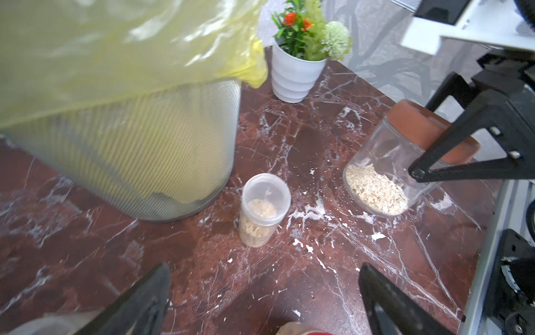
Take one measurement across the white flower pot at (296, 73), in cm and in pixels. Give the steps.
Real span ≈ 10.5 cm
Opposite edges: (280, 99), (296, 57)
Span in pixels = √((296 − 280)² + (99 − 57)²) = 45 px
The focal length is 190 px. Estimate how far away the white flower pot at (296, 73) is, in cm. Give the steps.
Distance from the camera = focal length × real span / span in pixels = 190 × 10.5 / 45 = 44.3 cm
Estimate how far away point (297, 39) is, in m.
0.388
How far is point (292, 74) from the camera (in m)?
0.410
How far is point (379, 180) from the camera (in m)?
0.214
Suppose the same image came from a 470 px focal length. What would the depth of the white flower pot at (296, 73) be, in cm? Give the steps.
Distance from the camera = focal length × real span / span in pixels = 470 × 10.5 / 45 = 109.7 cm
